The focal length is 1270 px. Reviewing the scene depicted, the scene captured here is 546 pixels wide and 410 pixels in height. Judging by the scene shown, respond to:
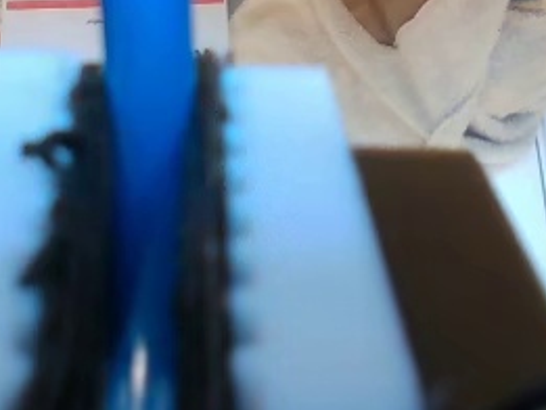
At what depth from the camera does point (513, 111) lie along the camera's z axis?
167.0 cm

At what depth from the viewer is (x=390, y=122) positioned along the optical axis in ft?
5.471

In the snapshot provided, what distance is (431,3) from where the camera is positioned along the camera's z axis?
154.5 cm

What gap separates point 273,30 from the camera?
1696 mm

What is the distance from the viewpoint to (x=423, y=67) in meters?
1.604

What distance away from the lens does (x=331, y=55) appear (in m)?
1.667
